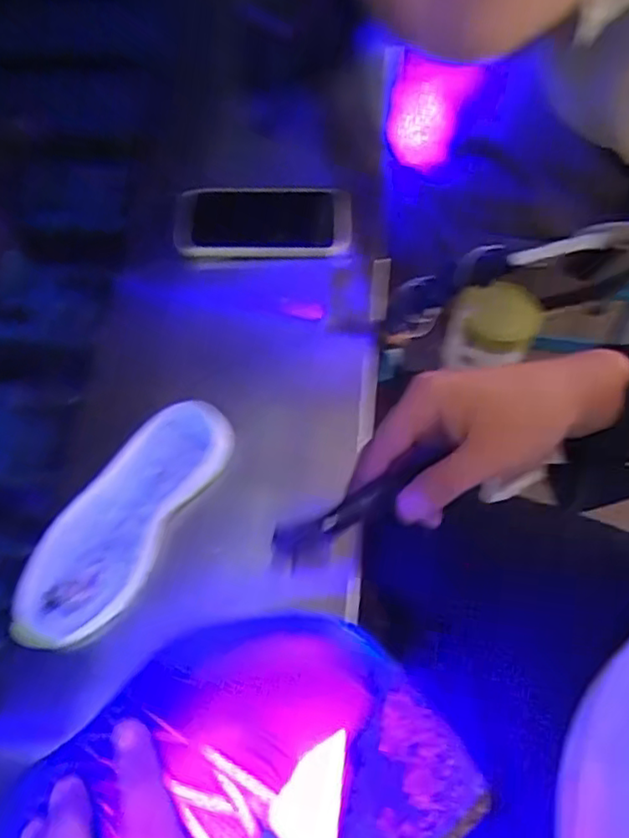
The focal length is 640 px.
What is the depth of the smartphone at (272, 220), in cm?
59.9
